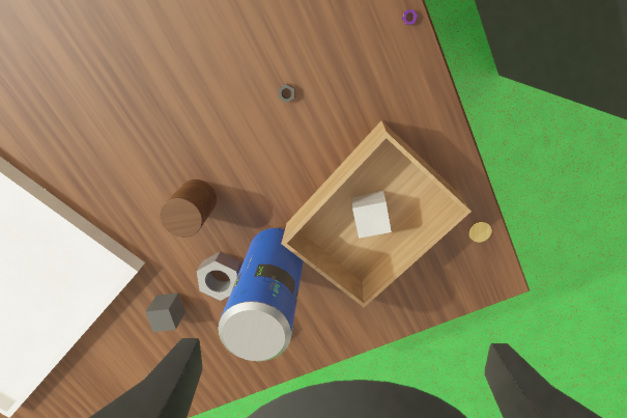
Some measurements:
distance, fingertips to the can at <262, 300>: 168 mm
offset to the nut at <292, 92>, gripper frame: left 32 mm / up 59 mm / forward 261 mm
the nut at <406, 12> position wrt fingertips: right 57 mm / up 118 mm / forward 258 mm
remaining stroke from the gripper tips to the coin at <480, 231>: 263 mm
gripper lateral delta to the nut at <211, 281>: left 119 mm
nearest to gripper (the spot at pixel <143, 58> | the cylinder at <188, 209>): the cylinder at <188, 209>
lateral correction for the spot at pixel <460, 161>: right
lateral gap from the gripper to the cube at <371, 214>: right 34 mm
